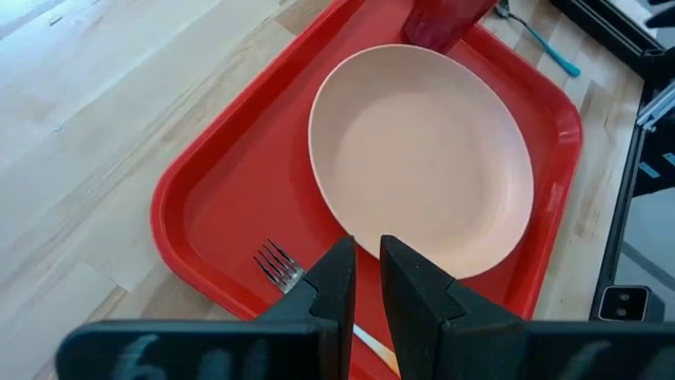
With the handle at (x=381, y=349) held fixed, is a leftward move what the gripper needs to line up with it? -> Nope.
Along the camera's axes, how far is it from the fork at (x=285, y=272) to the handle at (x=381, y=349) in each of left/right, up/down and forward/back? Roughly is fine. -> 0.08m to the right / 0.07m down / 0.00m forward.
